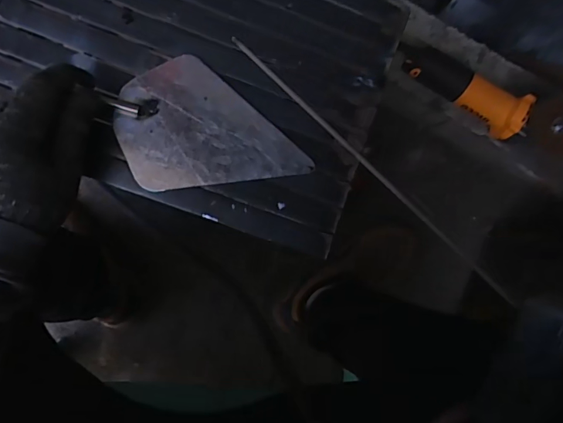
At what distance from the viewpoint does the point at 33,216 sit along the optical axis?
314 mm

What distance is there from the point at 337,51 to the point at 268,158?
119 millimetres

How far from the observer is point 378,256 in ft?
2.47

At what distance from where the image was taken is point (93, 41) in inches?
15.05

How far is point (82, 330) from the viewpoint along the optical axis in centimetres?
74.2

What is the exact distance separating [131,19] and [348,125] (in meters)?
0.21

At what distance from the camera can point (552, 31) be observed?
0.76m

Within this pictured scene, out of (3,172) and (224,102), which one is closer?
(3,172)

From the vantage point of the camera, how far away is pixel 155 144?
38.3 centimetres

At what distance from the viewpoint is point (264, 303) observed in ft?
2.49

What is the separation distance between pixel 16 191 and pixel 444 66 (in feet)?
2.08

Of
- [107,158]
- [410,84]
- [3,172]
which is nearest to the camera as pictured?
[3,172]

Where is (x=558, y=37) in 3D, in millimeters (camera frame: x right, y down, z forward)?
(486, -306, 764)

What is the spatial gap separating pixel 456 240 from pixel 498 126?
0.25m

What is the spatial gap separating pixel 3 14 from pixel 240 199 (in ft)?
0.84

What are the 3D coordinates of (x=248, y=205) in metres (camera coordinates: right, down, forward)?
(-0.030, -0.006, 0.395)

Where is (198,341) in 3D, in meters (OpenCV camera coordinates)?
(-0.146, 0.229, 0.764)

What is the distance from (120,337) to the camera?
754mm

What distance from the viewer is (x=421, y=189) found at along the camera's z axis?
2.768 ft

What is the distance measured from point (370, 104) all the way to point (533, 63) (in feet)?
1.97

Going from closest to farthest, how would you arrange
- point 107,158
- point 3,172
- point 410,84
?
point 3,172 < point 107,158 < point 410,84

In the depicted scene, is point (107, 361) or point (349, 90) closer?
point (349, 90)

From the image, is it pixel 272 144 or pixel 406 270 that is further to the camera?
pixel 406 270
